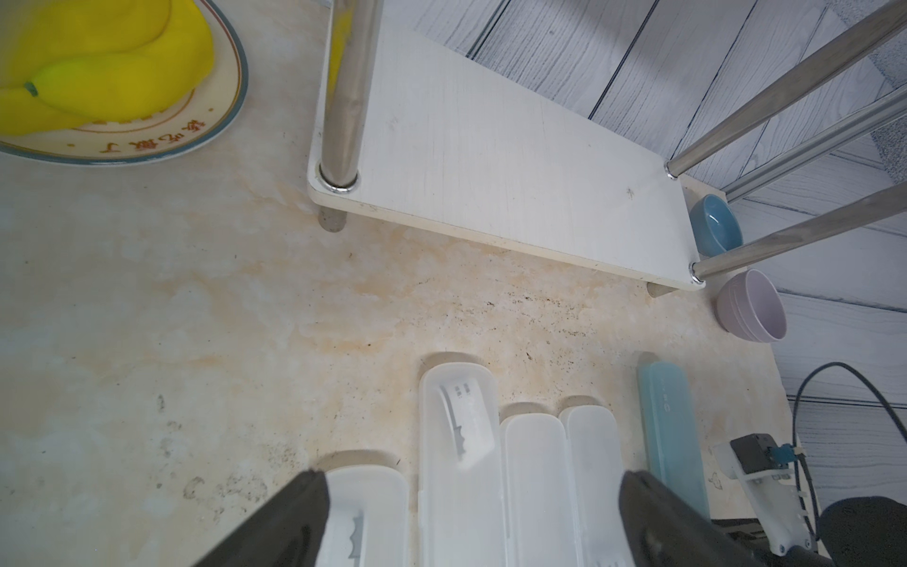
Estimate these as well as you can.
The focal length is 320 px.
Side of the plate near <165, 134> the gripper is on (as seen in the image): right
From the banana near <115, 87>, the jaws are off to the right as seen in the photo.
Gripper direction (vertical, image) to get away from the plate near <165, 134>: down.
